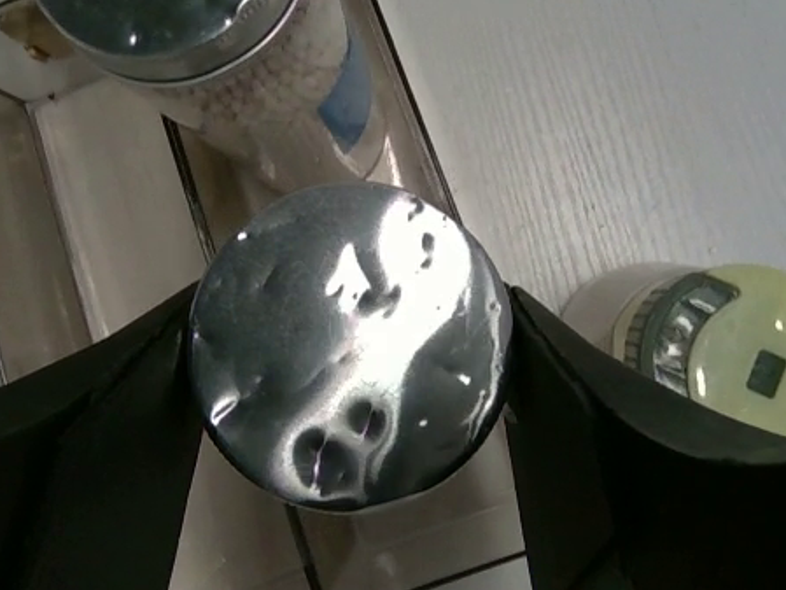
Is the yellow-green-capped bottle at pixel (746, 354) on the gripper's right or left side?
right
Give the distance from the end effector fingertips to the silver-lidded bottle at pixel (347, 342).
0.037 meters
